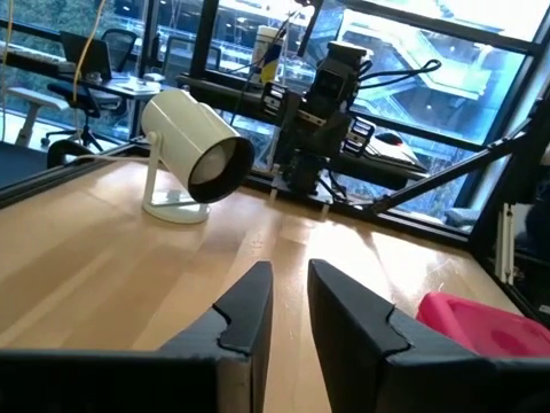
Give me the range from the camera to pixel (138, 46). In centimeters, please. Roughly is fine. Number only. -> 304
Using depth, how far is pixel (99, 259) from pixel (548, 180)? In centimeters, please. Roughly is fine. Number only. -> 81
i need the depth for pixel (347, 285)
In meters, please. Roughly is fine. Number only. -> 0.09
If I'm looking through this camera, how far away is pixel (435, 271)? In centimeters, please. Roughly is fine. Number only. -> 63
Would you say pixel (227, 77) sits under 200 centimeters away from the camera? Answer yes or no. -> Yes.
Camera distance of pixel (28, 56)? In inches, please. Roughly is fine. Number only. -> 74
